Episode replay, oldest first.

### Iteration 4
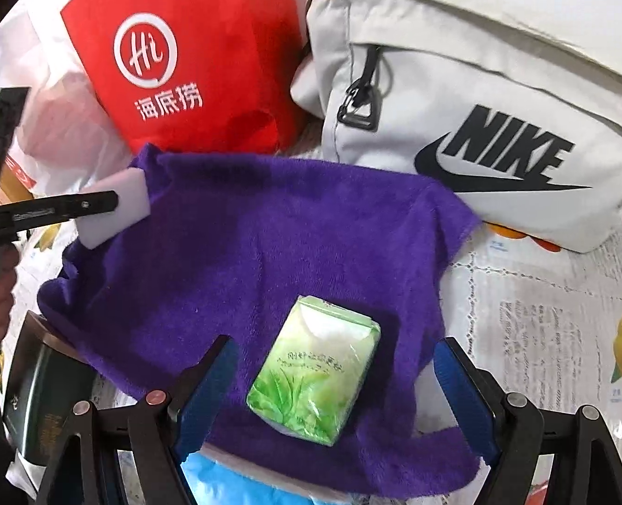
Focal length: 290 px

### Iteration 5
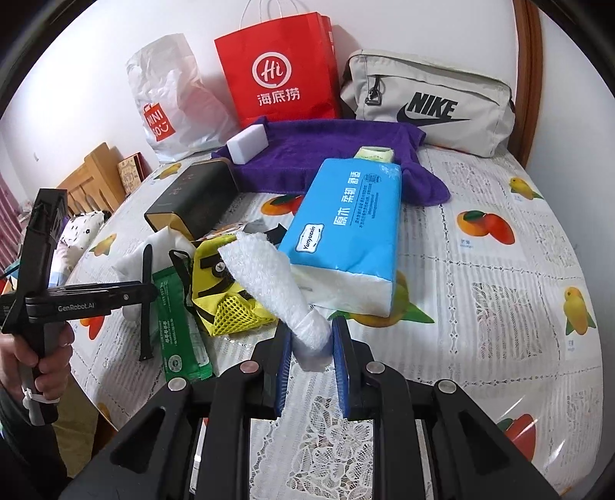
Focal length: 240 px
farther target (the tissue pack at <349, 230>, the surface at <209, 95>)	The surface at <209, 95>.
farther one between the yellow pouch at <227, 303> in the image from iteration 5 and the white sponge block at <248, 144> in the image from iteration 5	The white sponge block.

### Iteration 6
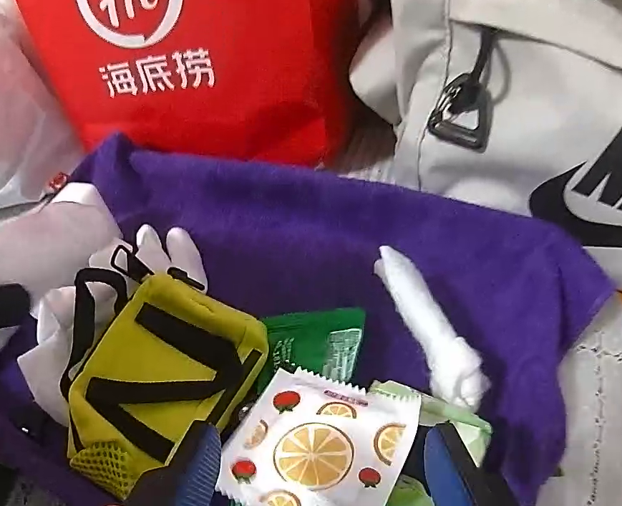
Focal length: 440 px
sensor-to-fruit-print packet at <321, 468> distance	14 centimetres.
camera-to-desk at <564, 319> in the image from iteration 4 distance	15 centimetres.
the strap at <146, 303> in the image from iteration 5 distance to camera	20 centimetres.
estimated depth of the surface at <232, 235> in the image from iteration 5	23 centimetres.
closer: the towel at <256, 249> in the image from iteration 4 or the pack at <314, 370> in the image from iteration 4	The pack.
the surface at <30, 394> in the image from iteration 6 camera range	21 centimetres.
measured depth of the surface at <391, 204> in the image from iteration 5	19 centimetres.
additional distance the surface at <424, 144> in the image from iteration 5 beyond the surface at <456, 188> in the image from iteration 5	9 centimetres.
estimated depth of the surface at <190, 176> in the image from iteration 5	28 centimetres.
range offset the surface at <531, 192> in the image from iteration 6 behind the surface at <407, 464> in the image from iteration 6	6 centimetres.
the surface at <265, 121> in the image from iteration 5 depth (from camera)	44 centimetres.
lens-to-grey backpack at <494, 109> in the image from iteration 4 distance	14 centimetres.
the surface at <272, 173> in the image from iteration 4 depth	24 centimetres.
